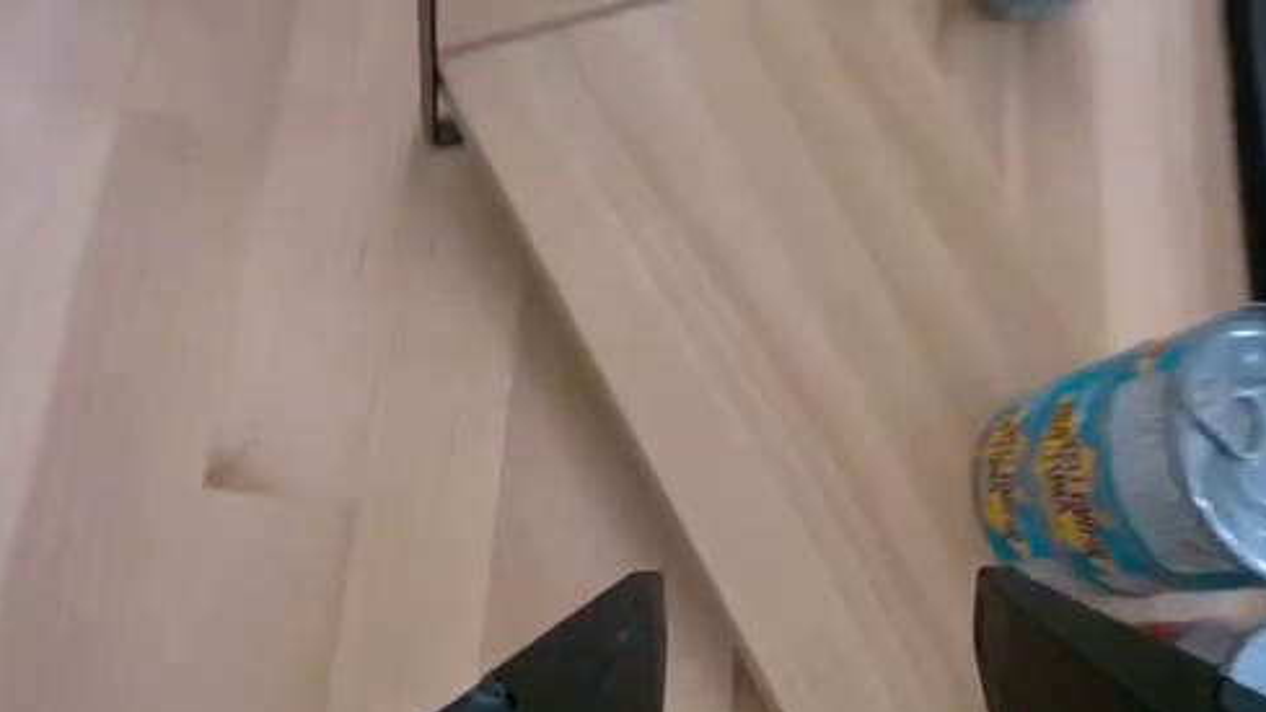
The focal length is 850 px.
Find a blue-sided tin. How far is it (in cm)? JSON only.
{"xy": [1181, 469], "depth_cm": 23.8}
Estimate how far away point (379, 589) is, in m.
0.29
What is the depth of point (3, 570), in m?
0.26
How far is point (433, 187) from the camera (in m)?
0.32
